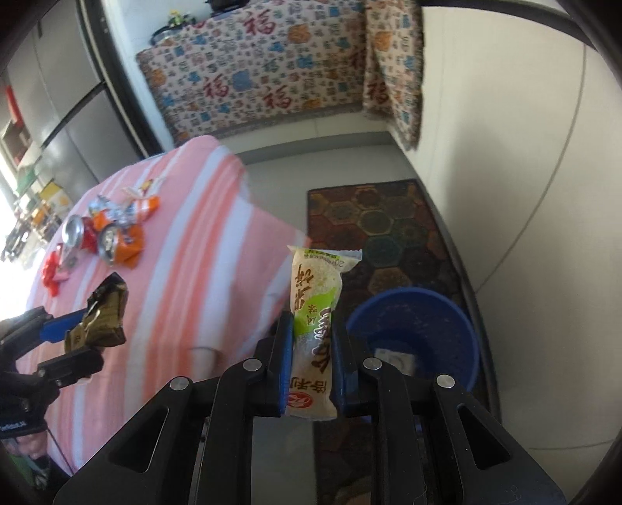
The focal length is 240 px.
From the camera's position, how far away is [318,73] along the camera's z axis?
29.79 inches

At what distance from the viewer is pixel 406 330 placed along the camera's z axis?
50.0 cm

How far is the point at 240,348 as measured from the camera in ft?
0.714

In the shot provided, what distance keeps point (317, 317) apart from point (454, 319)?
1.232 feet

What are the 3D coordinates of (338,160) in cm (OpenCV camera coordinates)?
(14.1, -45.4, 107.1)

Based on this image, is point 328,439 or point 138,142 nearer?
point 328,439

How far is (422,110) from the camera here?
23.56 inches

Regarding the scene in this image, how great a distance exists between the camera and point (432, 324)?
435 millimetres

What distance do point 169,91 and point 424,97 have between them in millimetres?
1007

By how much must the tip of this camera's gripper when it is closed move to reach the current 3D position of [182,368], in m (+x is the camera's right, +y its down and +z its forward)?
(-0.110, 0.060, 0.040)

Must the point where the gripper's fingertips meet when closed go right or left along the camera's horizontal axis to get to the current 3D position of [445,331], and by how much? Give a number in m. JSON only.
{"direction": "right", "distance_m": 0.268}

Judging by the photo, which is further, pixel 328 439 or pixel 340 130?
pixel 340 130

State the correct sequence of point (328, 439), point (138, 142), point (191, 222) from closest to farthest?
point (191, 222)
point (328, 439)
point (138, 142)

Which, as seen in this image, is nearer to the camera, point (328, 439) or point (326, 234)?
point (328, 439)

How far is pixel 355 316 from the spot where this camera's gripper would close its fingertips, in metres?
0.270

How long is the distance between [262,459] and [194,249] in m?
0.546

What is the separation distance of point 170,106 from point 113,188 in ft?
2.218

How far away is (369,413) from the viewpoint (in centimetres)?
6.4

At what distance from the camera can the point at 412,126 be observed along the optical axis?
26.25 inches

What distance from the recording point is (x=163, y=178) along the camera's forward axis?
34.6 cm

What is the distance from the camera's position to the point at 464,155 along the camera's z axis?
45.6cm

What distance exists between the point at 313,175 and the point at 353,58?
22.13 inches

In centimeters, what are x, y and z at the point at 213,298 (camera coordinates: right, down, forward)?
(-8.6, 3.8, 20.2)

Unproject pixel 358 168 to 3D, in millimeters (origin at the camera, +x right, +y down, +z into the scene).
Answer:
(223, -398, 1016)

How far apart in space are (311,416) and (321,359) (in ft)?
0.092

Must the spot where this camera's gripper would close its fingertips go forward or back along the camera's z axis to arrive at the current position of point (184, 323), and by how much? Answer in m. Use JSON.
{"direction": "forward", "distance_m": 0.060}

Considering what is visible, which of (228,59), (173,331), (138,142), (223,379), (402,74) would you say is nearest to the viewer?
(223,379)
